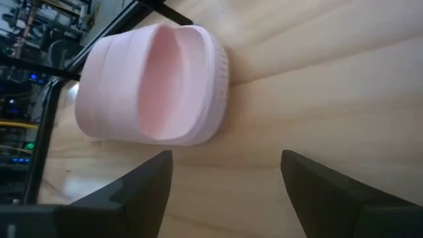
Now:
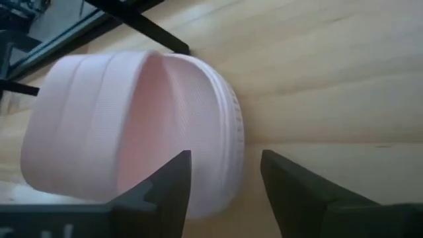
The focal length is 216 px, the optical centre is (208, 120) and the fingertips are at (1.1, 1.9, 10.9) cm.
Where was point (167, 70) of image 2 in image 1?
[177, 40]
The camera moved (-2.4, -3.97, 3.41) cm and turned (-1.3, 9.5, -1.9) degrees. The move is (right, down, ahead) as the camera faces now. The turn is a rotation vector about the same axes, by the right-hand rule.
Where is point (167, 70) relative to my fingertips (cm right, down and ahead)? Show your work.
Same point in image 1: (177, 40)
Lens distortion: small
Corrected for the turn = (177, 40) rotated by (1.3, -9.5, 1.9) degrees = (142, 30)
Disparity in y = 30 - 70 = -40 px
Pixels from centre = 30 - 120 = -90 px
Depth = (focal length * move down - pixels from centre * move ahead) / disparity = (216 * (-3.97) - (-90) * 3.41) / (-40) = (-857.52 - (-306.9)) / (-40) = -550.62 / (-40) = 13.8 cm
Right of the camera = (x - centre x) * depth / focal length = (167 - 208) * 13.8 / 216 = -2.6 cm
Down from the camera = (y - centre y) * depth / focal length = (70 - 120) * 13.8 / 216 = -3.2 cm
From the fingertips = (right, down, depth) - fingertips = (-2.6, -3.2, 13.8) - (1.1, 1.9, 10.9) = (-3.7, -5.1, 2.9) cm
Between the fingers? no
